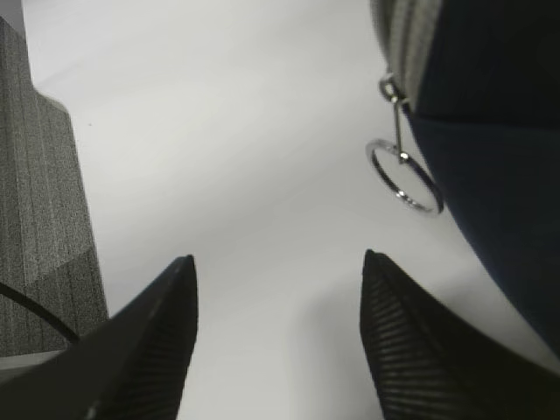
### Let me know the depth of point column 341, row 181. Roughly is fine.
0.21 m

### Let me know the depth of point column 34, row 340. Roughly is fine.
1.20 m

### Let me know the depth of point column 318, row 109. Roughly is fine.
0.23 m

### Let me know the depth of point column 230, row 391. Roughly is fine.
0.18 m

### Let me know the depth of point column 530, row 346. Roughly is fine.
0.15 m

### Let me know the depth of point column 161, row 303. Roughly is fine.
0.09 m

